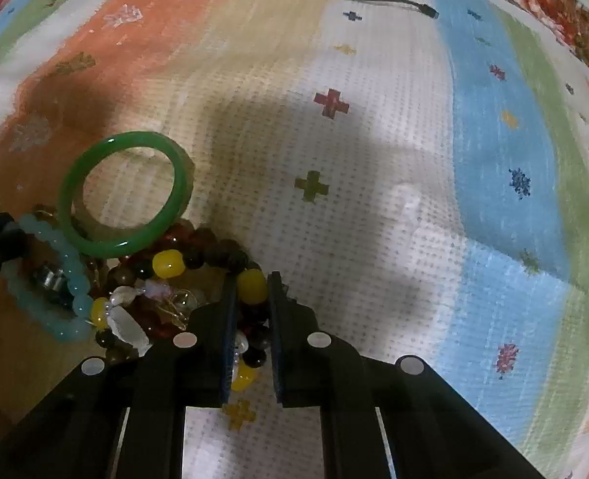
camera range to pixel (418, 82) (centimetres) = 17
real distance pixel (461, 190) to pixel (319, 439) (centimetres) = 15
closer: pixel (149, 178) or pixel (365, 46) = pixel (149, 178)
